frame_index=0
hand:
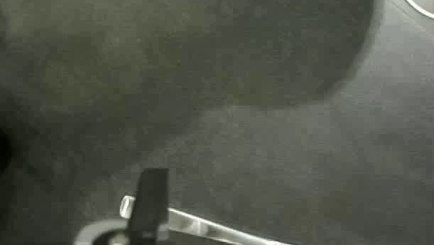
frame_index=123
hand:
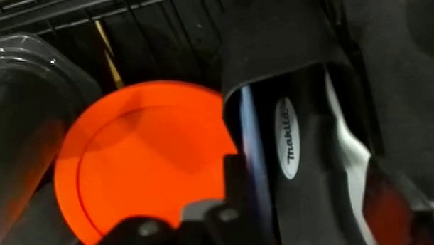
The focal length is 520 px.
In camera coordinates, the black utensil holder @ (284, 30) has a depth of 0.224 m.
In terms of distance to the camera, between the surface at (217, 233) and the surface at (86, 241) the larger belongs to the surface at (86, 241).
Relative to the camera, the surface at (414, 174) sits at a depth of 0.426 m.
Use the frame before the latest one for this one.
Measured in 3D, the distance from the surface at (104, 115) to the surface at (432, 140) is 0.223 m.
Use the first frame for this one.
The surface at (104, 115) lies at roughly 0.363 m from the camera.
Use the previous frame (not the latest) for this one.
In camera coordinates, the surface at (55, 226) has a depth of 0.391 m.
